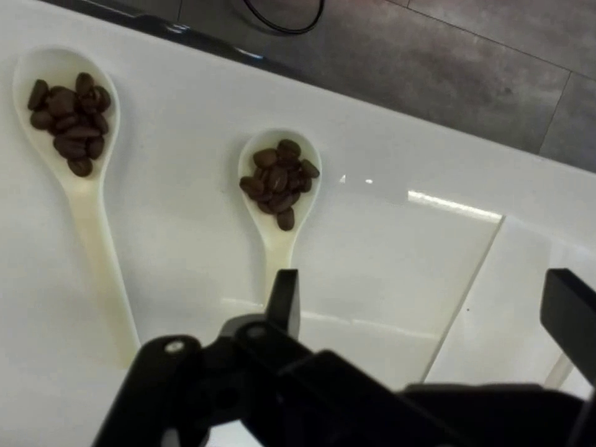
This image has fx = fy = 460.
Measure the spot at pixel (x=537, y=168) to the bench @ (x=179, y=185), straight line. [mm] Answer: approx 175 mm
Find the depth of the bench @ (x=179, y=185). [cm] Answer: Roughly 20.8 cm.
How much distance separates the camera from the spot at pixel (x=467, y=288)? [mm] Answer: Its depth is about 241 mm.
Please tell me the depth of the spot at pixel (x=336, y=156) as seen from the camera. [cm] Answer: Close to 21.0 cm.
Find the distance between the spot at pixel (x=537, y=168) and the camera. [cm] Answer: 22.3 cm.
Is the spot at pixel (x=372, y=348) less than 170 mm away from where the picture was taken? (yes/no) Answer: No.
